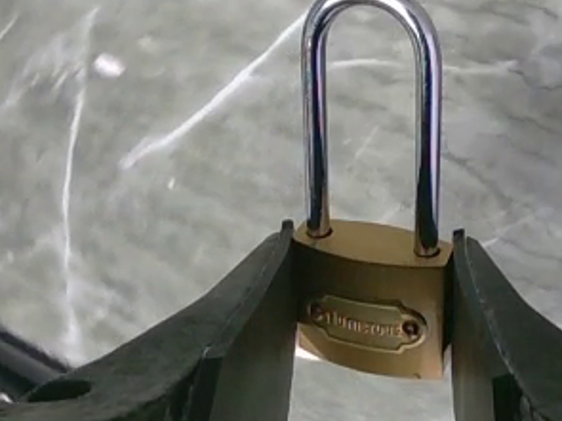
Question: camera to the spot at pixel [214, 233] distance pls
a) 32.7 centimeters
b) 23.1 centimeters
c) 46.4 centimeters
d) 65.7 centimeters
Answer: b

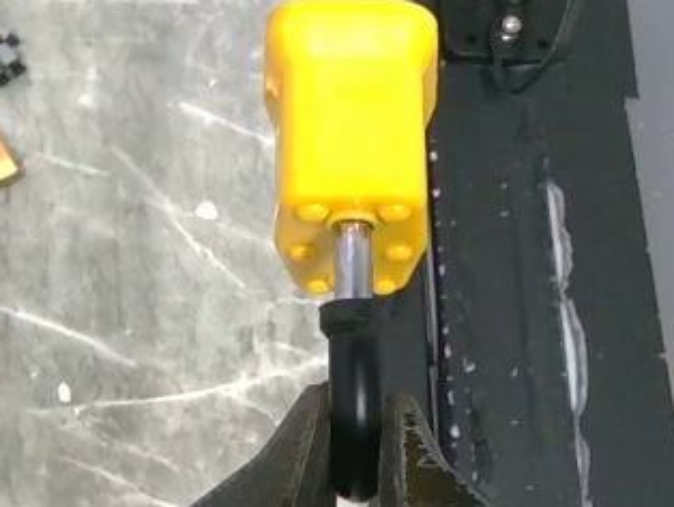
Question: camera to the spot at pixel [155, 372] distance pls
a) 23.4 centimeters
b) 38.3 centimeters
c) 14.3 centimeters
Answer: b

